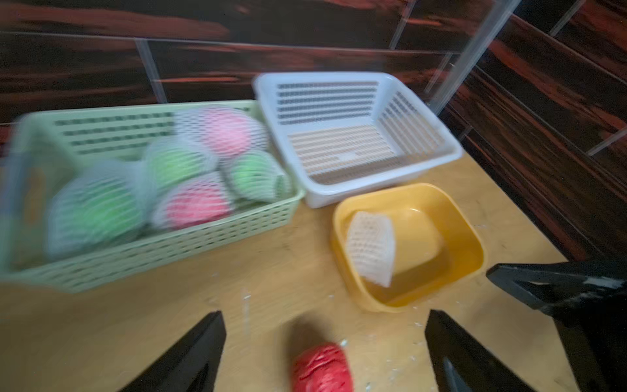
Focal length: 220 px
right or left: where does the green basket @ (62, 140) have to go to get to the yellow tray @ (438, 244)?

right

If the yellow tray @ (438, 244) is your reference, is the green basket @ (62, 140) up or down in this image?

up

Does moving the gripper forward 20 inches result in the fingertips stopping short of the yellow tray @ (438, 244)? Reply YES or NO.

NO

